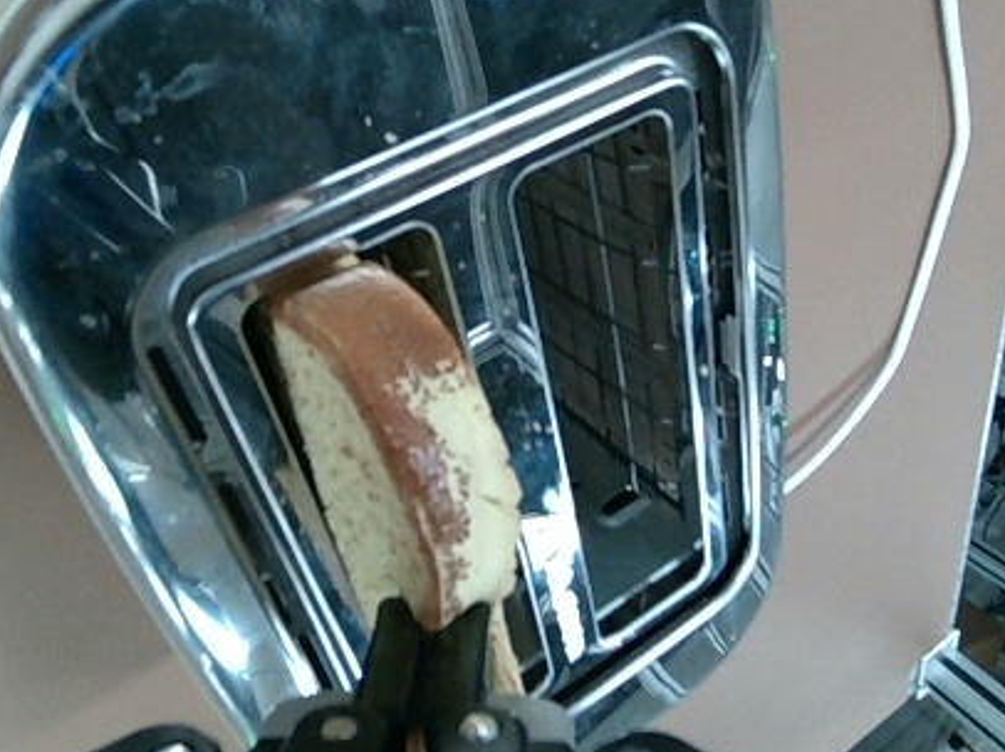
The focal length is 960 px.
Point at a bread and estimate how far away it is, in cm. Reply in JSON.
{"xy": [404, 446], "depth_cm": 12.5}
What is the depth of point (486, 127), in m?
0.158
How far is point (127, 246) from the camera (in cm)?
13.6
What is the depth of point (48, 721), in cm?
38.5
